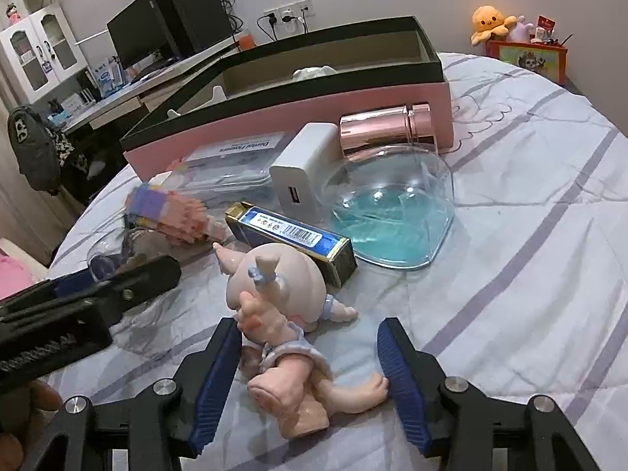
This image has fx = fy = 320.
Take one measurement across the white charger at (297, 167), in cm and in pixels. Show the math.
Actual size: about 3.2 cm
Edge pixels: (275, 161), (331, 176)
Apparent size = sqrt((331 - 275)^2 + (176 - 161)^2) = 58 px
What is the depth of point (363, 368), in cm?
10.9
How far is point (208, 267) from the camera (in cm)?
17.3
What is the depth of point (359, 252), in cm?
14.8
